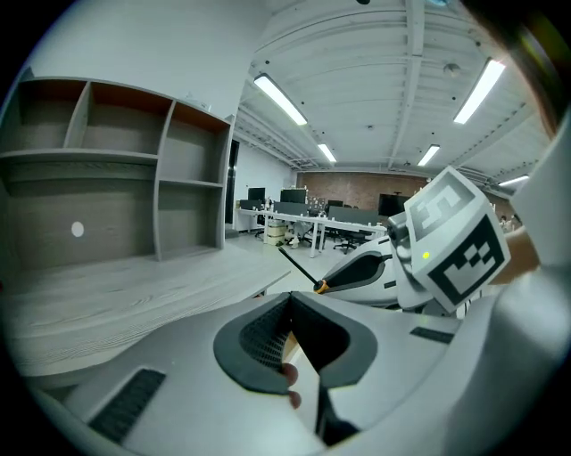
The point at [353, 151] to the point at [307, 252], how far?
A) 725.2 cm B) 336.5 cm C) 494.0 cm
B)
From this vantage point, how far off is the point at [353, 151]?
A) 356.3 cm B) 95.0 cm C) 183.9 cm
A)
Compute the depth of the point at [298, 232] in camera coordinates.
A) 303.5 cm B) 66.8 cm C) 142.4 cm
A)
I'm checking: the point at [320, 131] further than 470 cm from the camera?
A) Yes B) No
B)
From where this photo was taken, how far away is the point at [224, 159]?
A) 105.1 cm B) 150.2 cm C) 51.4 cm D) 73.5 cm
C)
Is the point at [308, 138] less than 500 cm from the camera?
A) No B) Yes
B)
